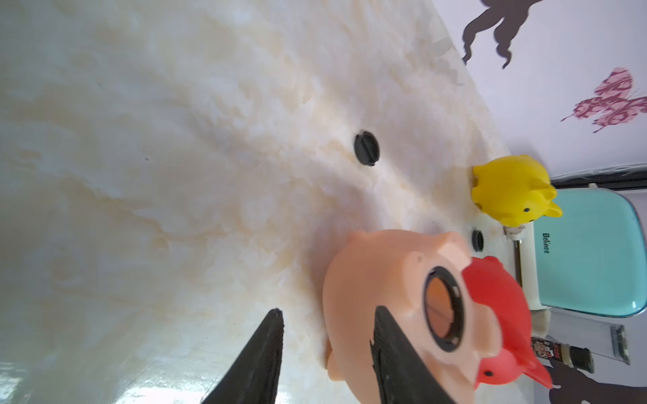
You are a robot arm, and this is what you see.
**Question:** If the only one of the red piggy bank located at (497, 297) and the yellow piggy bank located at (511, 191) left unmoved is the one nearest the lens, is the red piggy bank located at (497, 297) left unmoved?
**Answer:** yes

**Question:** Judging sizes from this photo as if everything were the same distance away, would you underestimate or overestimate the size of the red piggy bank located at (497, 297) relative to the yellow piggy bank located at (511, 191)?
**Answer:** overestimate

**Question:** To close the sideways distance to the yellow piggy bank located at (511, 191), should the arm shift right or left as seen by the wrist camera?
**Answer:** right

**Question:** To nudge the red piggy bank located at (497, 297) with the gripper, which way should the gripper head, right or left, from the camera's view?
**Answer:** right

